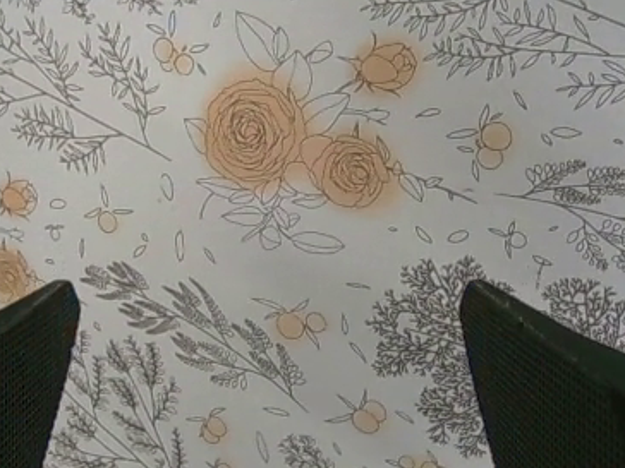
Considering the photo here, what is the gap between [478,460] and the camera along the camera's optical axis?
26.1cm

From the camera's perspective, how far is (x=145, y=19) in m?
0.258

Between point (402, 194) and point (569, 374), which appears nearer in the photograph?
point (569, 374)

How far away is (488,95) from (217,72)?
0.100m

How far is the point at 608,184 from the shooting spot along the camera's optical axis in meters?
0.226

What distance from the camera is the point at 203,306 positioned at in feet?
0.916

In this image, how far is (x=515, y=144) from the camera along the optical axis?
231 millimetres

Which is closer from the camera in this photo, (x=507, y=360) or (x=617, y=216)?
(x=507, y=360)

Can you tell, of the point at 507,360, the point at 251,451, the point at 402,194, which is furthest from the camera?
the point at 251,451

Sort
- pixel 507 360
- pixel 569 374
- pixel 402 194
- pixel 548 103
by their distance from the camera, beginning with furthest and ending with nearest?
pixel 402 194 → pixel 548 103 → pixel 507 360 → pixel 569 374

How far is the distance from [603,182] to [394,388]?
107 millimetres

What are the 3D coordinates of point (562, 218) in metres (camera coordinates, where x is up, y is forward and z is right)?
(0.005, 0.233, 0.084)

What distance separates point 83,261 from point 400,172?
0.144 meters

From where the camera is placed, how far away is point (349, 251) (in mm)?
256

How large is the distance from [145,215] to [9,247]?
74 millimetres

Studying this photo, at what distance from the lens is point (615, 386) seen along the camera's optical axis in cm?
9.0

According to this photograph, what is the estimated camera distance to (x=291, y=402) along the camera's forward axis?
27.8cm

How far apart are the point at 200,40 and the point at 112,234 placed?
0.298 ft

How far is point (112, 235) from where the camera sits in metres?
0.284

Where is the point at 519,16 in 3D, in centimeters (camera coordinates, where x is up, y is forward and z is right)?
(7.1, 22.2, 6.8)

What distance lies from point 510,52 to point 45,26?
0.604ft

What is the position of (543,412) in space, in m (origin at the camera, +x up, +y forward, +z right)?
(-0.028, 0.107, 0.036)

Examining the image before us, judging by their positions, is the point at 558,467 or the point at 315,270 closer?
the point at 558,467
